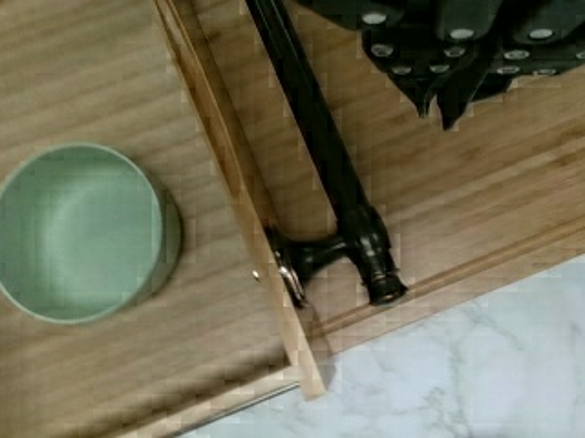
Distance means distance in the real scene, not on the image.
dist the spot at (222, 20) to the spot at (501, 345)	31 centimeters
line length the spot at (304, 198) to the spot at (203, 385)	14 centimeters
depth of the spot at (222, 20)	43 centimeters
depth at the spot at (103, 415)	39 centimeters
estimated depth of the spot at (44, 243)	40 centimeters
